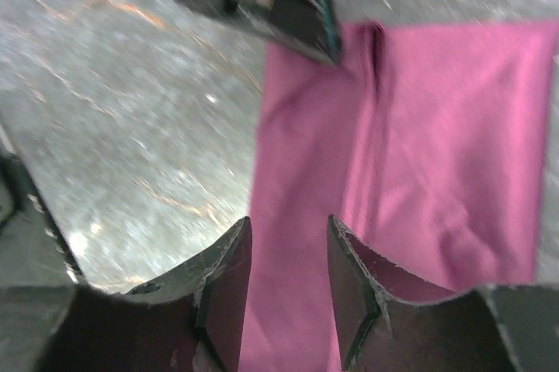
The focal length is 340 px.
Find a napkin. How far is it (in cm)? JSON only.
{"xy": [446, 139], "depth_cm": 19.6}
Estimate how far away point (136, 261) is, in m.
0.241
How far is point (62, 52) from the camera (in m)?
0.289
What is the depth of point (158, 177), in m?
0.246
